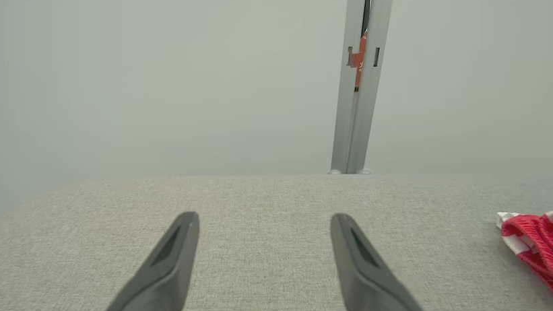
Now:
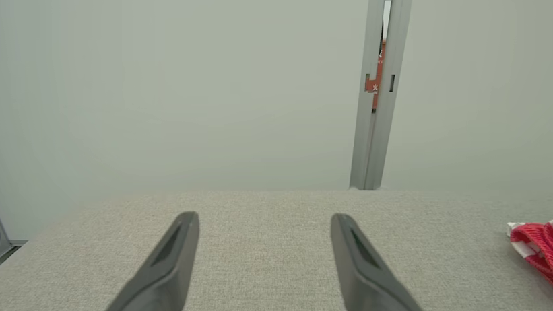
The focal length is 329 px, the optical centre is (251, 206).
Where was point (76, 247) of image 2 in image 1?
[13, 244]
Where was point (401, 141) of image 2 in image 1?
[385, 120]
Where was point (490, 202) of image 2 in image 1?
[478, 187]
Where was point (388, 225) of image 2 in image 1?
[367, 215]
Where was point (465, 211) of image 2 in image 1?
[450, 197]
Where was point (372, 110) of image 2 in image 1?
[355, 87]
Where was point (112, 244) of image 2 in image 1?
[54, 240]
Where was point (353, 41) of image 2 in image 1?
[335, 9]
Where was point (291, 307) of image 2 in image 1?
out of view
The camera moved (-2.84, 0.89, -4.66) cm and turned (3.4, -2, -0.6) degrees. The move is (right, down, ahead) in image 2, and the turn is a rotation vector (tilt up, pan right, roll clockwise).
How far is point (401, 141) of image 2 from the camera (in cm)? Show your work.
Same point in image 1: (385, 120)
Lens distortion: small
Without the rotation = (385, 120) rotated by (-3.4, 2, 0.6) degrees = (397, 141)
Shift in x = 397 - 401 = -4 px, too small to triangulate
Depth by eye ≈ 75.5 cm
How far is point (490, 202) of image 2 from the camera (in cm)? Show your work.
Same point in image 1: (478, 187)
Lens distortion: small
Without the rotation = (478, 187) rotated by (-3.4, 2, 0.6) degrees = (495, 209)
Shift in y = 209 - 202 = 7 px, too small to triangulate
Depth by eye ≈ 44.6 cm
